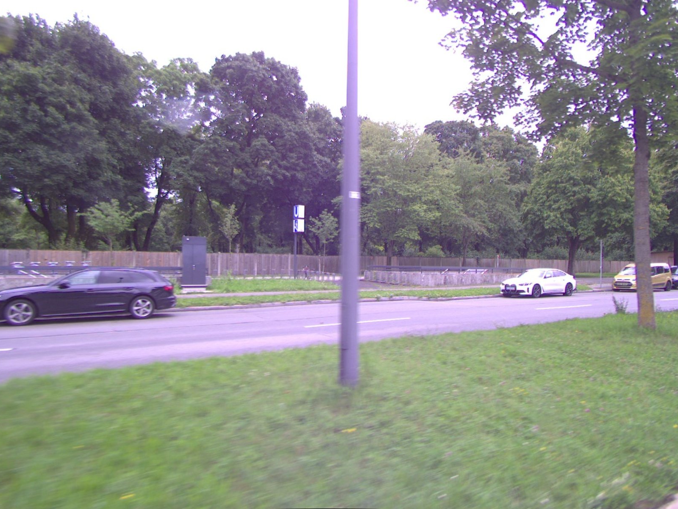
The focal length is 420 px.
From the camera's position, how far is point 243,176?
34.1 m

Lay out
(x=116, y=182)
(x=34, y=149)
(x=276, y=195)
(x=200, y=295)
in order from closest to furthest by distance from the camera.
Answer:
(x=200, y=295) < (x=34, y=149) < (x=116, y=182) < (x=276, y=195)

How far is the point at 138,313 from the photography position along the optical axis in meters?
11.7

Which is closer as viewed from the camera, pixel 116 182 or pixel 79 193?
pixel 79 193

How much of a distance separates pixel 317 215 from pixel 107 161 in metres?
19.1

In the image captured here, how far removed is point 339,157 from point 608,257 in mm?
76147

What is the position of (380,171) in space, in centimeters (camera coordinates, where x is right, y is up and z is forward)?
(348, 671, 3514)

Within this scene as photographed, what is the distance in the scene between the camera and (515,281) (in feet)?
70.5

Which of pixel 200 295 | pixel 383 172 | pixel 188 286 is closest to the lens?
pixel 200 295

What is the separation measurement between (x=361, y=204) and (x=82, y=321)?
2696 cm

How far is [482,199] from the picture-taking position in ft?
121

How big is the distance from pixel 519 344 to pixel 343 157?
420cm

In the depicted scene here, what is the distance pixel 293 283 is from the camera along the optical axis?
20105 mm

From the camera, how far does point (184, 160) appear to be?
110ft

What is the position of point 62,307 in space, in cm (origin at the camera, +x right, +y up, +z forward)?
(-726, -133, 1080)

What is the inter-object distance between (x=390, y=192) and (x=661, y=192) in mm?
28768

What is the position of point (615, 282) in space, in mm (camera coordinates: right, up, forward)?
(17910, -1764, 27381)

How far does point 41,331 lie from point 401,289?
1440 centimetres

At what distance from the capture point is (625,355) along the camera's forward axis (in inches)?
231

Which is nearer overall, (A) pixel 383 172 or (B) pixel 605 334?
(B) pixel 605 334

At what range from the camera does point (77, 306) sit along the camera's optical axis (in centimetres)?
1094

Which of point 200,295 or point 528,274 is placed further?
point 528,274

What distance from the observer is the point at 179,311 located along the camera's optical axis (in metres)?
12.7
